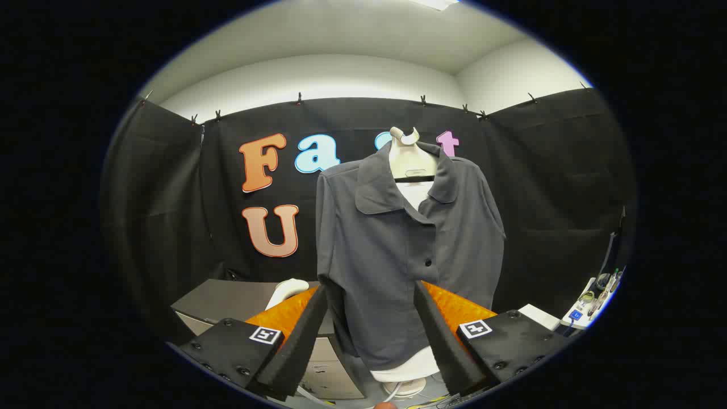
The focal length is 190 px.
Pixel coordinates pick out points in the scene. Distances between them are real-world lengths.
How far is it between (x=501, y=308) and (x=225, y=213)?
2.08 m

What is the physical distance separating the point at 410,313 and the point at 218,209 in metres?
1.18

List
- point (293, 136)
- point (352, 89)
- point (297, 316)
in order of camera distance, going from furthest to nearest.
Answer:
point (352, 89) → point (293, 136) → point (297, 316)

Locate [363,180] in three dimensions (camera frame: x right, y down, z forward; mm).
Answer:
(-10, -74, 376)

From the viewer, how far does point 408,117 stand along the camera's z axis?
39.74 inches

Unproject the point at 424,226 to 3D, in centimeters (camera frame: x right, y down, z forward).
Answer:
(11.7, 3.6, 37.5)

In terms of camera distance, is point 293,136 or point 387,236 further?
point 293,136

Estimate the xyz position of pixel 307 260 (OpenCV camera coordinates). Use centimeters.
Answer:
(-35.8, 32.5, 101.7)

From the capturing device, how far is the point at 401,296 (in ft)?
1.24

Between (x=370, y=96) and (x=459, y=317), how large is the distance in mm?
1428

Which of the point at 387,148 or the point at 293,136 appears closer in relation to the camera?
the point at 387,148

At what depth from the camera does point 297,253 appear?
1.01 meters

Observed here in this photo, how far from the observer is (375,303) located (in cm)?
36.8

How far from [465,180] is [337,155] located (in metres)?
0.76

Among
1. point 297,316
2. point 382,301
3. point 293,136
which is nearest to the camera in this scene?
point 297,316

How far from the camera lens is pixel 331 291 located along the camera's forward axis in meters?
0.36

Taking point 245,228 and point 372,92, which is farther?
point 372,92

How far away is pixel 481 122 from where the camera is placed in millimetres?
1071

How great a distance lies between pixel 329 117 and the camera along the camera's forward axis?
3.113 feet

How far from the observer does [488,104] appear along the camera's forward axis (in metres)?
1.08

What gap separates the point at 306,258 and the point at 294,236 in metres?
0.17

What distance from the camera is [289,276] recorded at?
1.02 m

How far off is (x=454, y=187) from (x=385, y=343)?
19.07 inches
